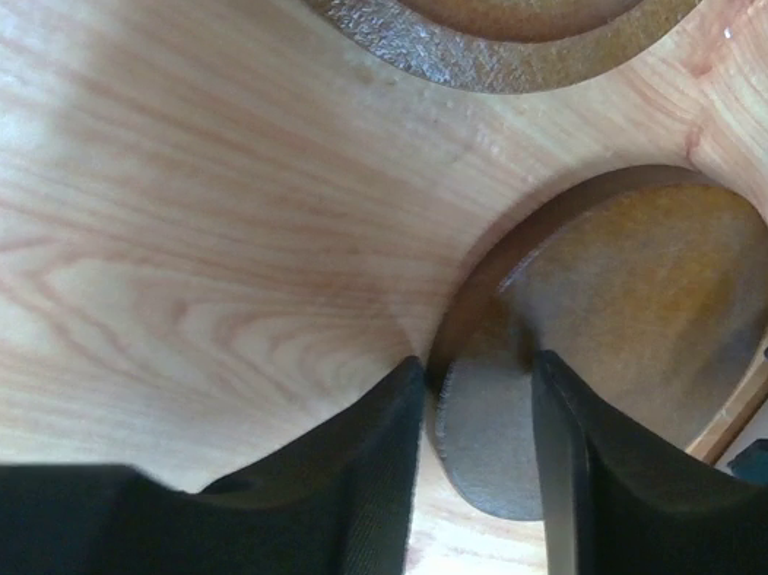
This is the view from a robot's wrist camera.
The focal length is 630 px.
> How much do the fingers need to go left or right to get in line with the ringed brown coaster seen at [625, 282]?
Right by 4cm
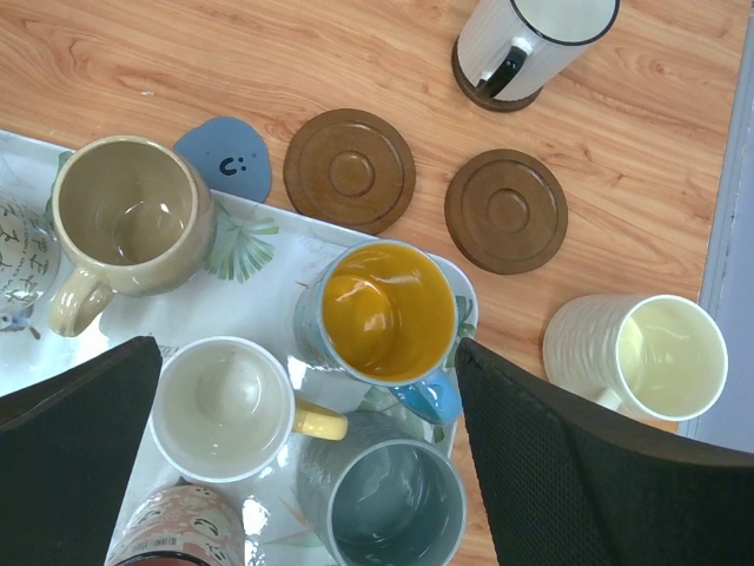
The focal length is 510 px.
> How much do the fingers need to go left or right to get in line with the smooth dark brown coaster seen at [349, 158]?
Right by 3cm
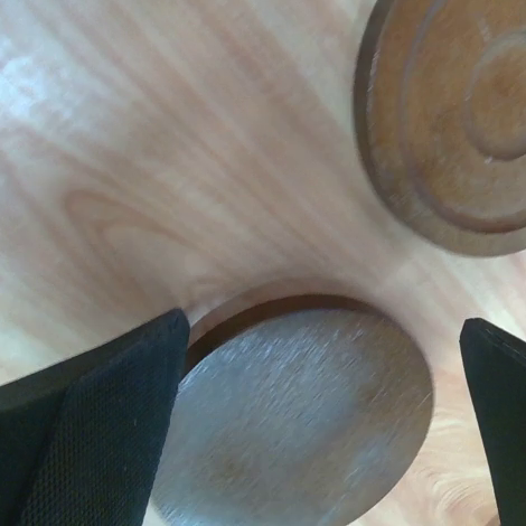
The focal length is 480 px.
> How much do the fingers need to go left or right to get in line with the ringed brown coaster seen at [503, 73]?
Right by 6cm
